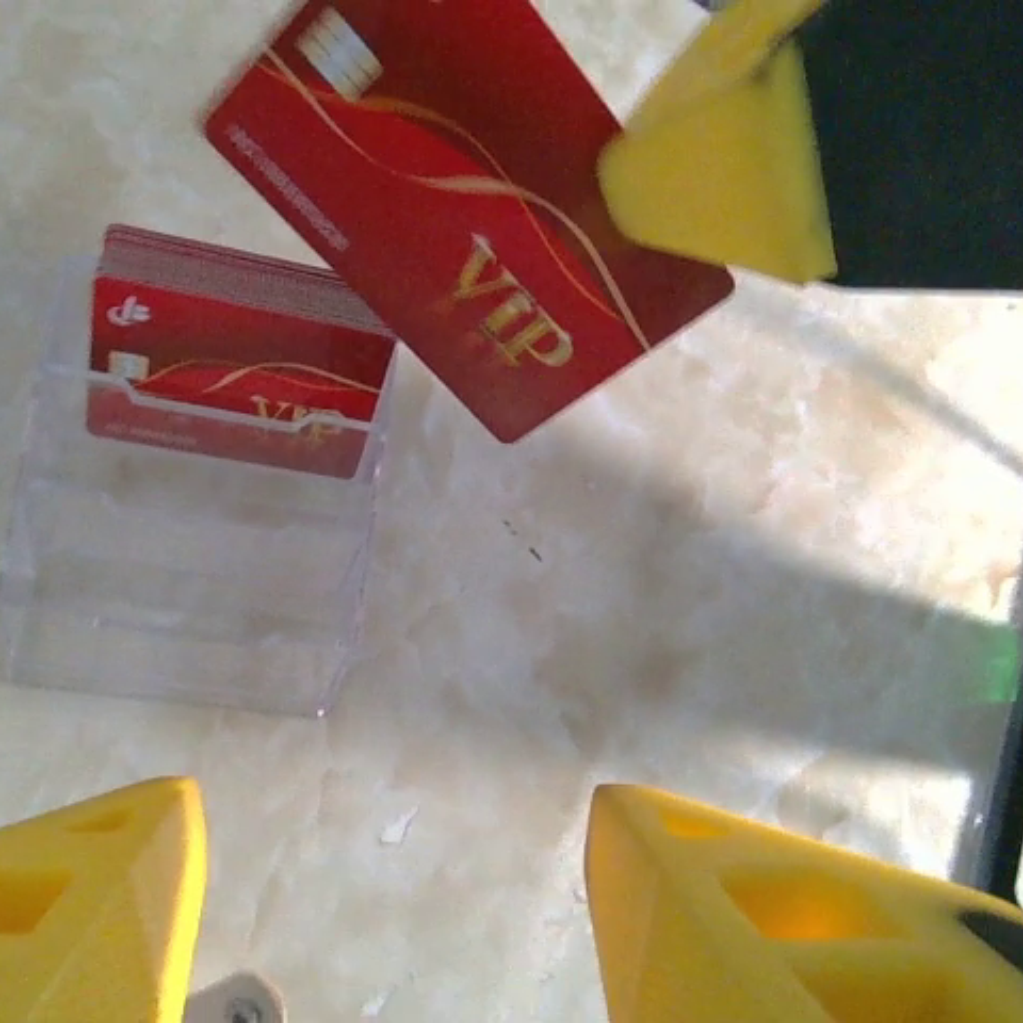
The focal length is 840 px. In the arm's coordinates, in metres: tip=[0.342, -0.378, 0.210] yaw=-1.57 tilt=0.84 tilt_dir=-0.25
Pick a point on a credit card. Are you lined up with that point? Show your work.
Credit card: pixel (467, 203)
Going straight down, the gripper lands at: (230, 822)
Gap right in the picture ≈ 0.016 m
Gap up in the picture ≈ 0.102 m
Picture right, in the arm's axes = (cos(yaw), sin(yaw)) = (cos(-1.57), sin(-1.57)) = (0.001, -1.000)
Picture up, in the arm's axes = (-sin(yaw), cos(yaw)) = (1.000, 0.001)
Move = gap right × picture right + gap up × picture up = 0.016 × (0.001, -1.000) + 0.102 × (1.000, 0.001) = (0.102, -0.016) m
Target = tip + move = (0.342, -0.378) + (0.102, -0.016) = (0.444, -0.394) m
Distance to move = √(0.102² + (-0.016)²) = 0.103 m
Lined up (within 0.02 m)? 0.103 ≥ 0.02, so no
